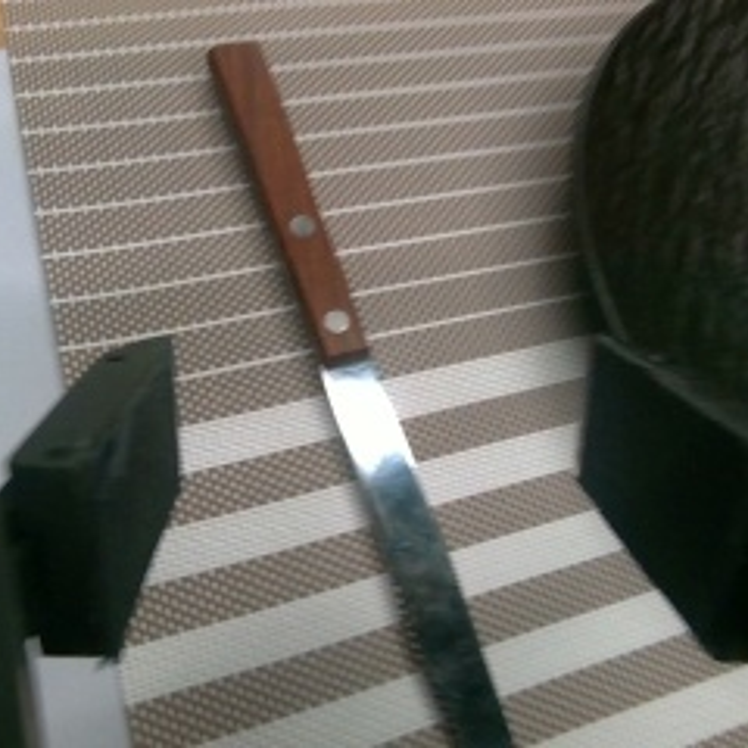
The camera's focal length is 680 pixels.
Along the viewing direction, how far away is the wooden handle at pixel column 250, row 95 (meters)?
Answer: 0.184 m
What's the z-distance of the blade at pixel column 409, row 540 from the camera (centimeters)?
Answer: 15.9 cm
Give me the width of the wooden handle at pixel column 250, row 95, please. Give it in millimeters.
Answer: 13 mm
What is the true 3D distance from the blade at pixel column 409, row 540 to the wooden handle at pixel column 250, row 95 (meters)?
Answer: 0.125 m
